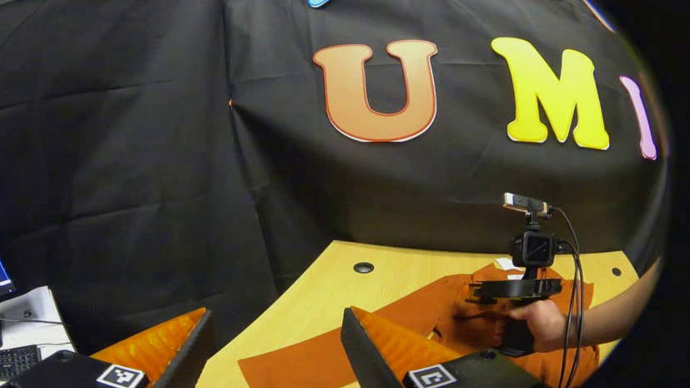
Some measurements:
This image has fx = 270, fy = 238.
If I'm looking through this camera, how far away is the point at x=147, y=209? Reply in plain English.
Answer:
From the look of it, the point at x=147, y=209 is 22.2 inches from the camera.
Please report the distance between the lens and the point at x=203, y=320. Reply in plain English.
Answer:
The point at x=203, y=320 has a depth from the camera of 4.4 inches.
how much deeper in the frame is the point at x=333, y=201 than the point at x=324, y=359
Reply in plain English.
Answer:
Along the optical axis, the point at x=333, y=201 lies beyond the point at x=324, y=359 by 17.6 inches.
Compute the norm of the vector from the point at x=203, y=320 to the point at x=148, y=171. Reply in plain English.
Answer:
The Euclidean distance from the point at x=203, y=320 to the point at x=148, y=171 measures 25.7 inches.
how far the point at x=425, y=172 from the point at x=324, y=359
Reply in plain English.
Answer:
As the crow flies, the point at x=425, y=172 to the point at x=324, y=359 is 21.6 inches.
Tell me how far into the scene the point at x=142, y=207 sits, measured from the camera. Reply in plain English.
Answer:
Looking through the camera, the point at x=142, y=207 is about 21.8 inches away.
